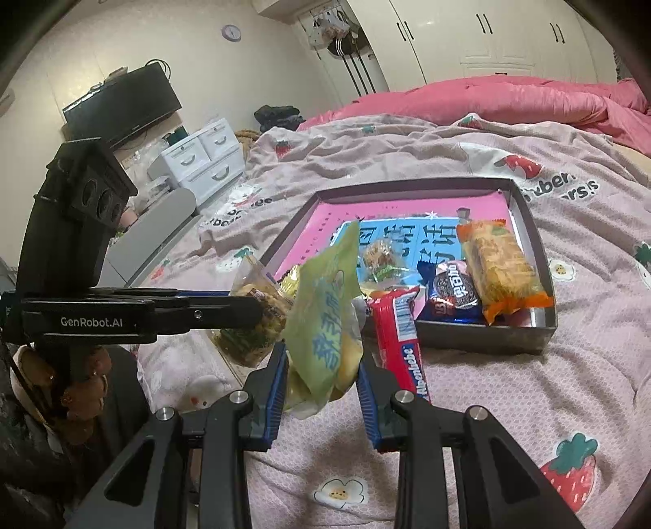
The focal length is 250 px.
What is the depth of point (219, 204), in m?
0.636
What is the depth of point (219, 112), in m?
1.564
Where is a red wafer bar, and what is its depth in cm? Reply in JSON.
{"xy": [401, 346], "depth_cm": 14.1}
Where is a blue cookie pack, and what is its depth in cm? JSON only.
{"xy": [452, 291], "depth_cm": 17.3}
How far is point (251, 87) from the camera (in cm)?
175.3
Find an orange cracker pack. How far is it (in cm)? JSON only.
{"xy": [503, 269], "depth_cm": 13.5}
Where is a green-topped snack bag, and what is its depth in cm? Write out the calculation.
Location: (326, 322)
Endpoints: (286, 320), (357, 319)
Size in the image = √((357 − 286)² + (320 − 319)²) = 71 px
Real size ≈ 3.2 cm
Depth = focal length × real size ÷ size in the image = 250 × 3.2 ÷ 71 = 11.3 cm
